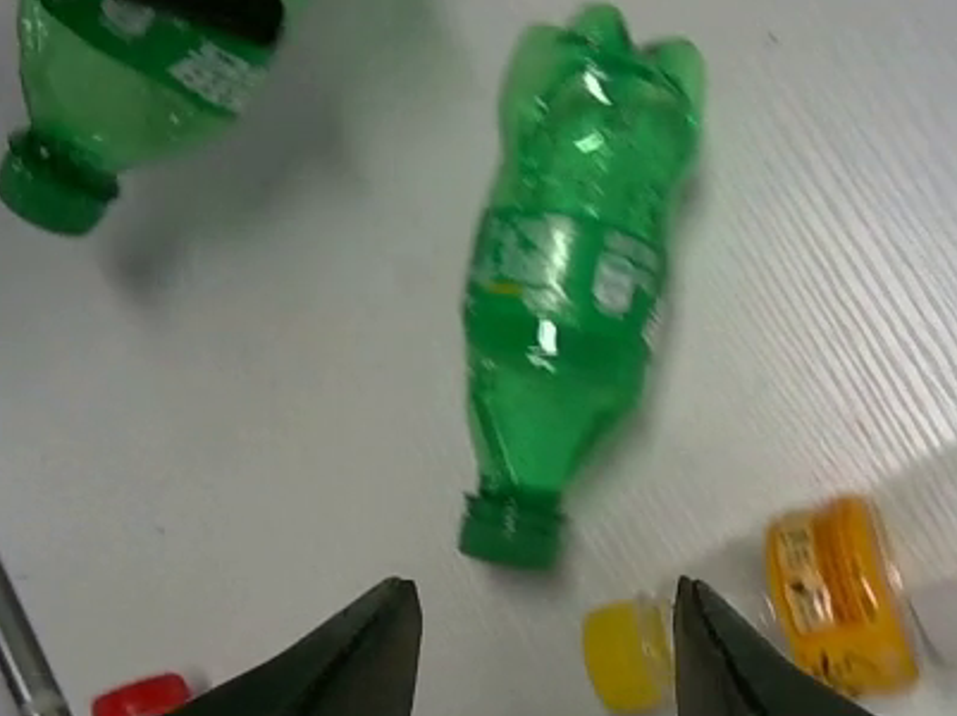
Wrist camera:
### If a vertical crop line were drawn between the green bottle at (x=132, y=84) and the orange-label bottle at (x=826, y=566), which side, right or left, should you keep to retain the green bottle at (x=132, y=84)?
Left.

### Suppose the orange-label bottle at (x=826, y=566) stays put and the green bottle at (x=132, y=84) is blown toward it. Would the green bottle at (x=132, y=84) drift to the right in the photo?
Yes.

